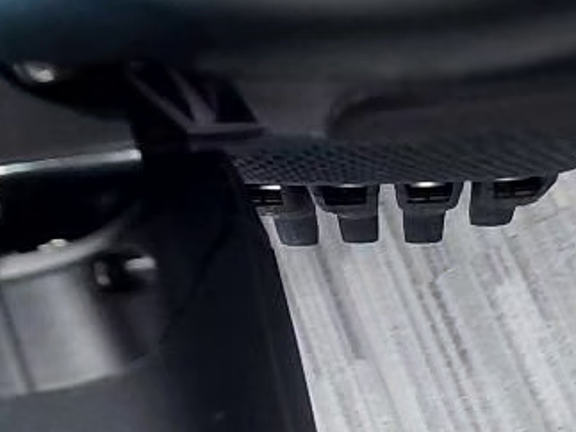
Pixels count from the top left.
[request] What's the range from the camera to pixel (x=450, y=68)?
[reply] 2.1 inches
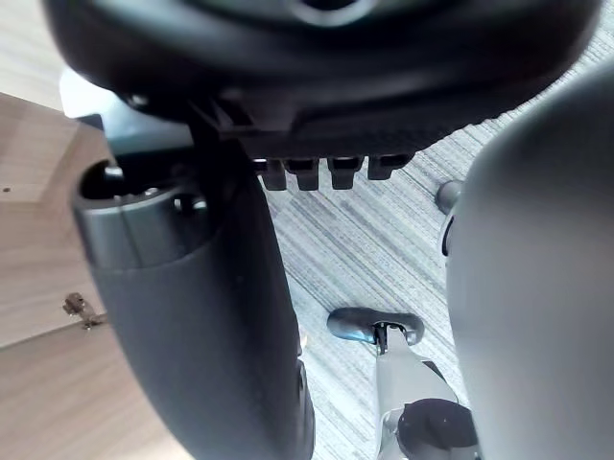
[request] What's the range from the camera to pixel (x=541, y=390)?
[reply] 2.8 inches
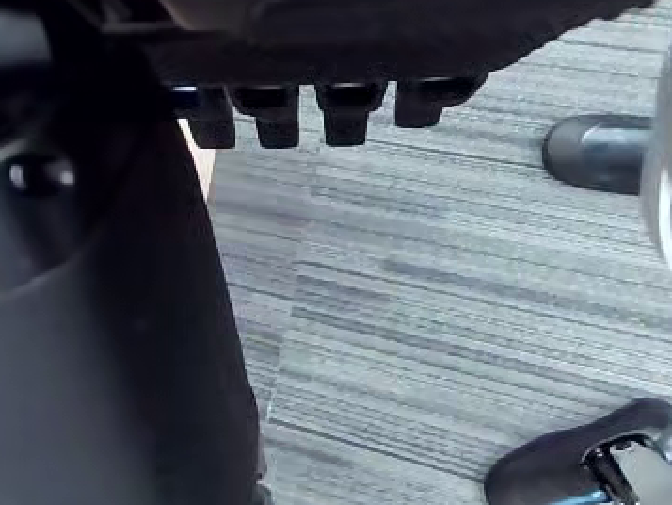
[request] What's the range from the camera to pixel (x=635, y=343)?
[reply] 22.6 inches
